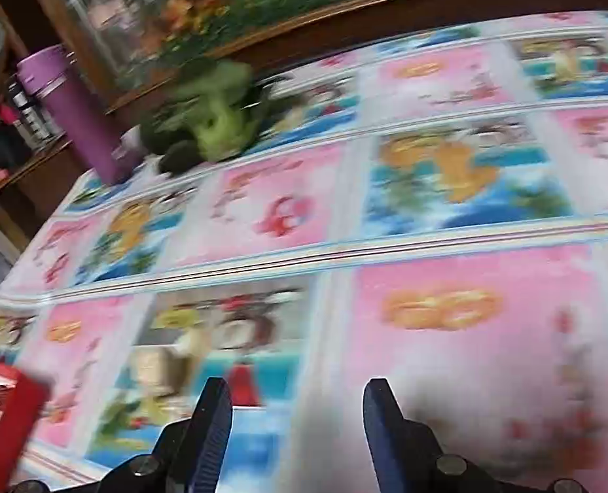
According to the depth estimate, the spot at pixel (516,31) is 35.4 cm from the camera.
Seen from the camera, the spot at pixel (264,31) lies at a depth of 109.5 cm.
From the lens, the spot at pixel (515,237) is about 18.6 cm away.
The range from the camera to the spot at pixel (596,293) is 14.5 cm.
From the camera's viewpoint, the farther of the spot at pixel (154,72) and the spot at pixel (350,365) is the spot at pixel (154,72).
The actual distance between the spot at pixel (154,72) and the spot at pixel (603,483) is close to 149.9 cm.
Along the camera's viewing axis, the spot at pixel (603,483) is 9.1 cm out.
